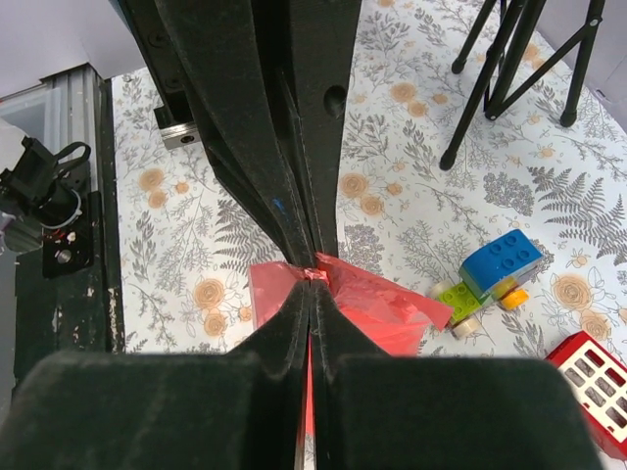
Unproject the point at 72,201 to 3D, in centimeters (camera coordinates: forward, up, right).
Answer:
(54.4, 5.4, -34.3)

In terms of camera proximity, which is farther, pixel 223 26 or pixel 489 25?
pixel 489 25

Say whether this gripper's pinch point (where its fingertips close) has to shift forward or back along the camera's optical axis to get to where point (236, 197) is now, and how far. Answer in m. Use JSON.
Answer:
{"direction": "forward", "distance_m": 0.023}

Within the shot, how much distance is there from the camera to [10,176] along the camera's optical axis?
0.434 metres

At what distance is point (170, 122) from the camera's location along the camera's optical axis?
165 mm

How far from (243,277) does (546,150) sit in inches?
17.15

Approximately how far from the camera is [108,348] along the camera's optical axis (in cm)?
47.7

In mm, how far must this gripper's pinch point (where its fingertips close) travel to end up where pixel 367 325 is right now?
31

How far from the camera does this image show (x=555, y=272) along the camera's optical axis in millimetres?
442

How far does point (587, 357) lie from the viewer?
0.371 metres

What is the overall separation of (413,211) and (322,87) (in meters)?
0.401

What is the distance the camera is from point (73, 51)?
2.244 feet

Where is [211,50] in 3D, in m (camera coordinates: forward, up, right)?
(0.099, 0.049, -0.026)

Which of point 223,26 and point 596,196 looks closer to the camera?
point 223,26

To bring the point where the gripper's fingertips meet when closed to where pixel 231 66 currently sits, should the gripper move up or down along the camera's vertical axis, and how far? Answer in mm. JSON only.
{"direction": "up", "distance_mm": 66}

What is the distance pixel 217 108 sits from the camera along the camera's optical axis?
11.0cm

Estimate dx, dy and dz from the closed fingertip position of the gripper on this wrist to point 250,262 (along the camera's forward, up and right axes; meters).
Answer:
(0.348, -0.011, -0.080)

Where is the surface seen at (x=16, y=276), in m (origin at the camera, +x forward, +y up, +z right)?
(0.536, -0.053, -0.420)

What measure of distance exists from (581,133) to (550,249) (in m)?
0.186

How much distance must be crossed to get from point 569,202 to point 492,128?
0.469 ft

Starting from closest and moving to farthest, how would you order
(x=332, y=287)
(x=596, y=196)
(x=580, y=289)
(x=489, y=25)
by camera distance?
(x=332, y=287)
(x=580, y=289)
(x=596, y=196)
(x=489, y=25)

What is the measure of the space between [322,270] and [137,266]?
43.9 centimetres

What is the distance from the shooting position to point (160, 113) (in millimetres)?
166

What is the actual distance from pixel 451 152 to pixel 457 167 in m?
0.033

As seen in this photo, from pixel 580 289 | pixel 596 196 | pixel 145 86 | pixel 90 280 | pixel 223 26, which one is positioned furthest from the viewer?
pixel 145 86

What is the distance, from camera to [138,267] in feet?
1.691

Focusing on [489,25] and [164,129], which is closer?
[164,129]
